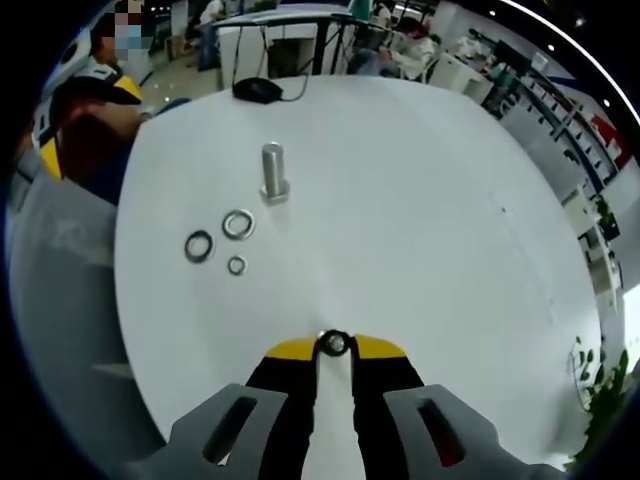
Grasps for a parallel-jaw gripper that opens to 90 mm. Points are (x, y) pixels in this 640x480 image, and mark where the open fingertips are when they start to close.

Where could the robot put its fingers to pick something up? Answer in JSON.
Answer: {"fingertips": [[257, 171], [290, 172]]}

